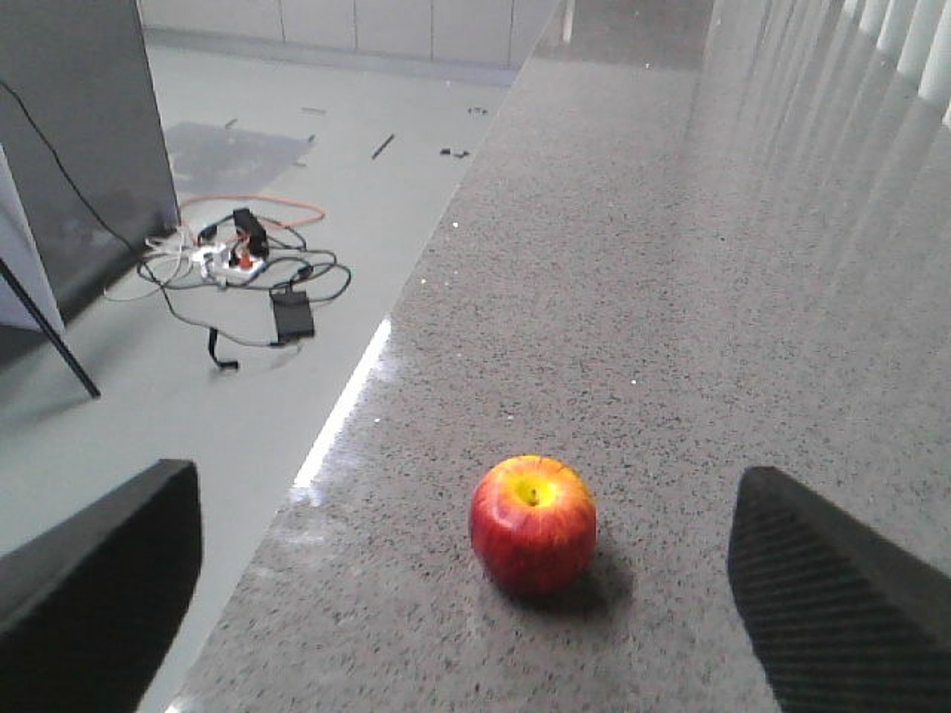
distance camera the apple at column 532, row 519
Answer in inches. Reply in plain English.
In camera coordinates, the apple at column 532, row 519 has a depth of 15.3 in.
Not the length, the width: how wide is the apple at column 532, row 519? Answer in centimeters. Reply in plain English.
The breadth of the apple at column 532, row 519 is about 6.8 cm.
